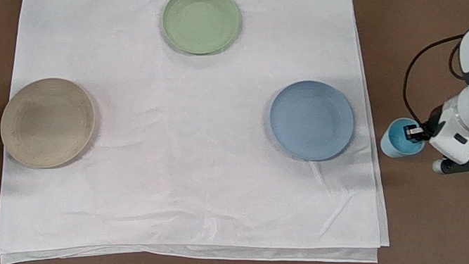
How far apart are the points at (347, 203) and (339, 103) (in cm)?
23.5
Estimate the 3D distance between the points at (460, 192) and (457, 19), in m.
0.46
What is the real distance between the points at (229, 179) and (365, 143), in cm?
33.0
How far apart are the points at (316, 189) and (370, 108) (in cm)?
24.6
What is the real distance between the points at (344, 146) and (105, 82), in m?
0.60
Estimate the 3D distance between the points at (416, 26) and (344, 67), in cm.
23.3
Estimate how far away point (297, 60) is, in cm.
117.7
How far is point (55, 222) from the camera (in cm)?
103.9
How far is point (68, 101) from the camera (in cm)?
114.0
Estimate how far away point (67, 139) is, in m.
1.11
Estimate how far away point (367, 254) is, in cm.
100.6
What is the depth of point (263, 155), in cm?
108.6
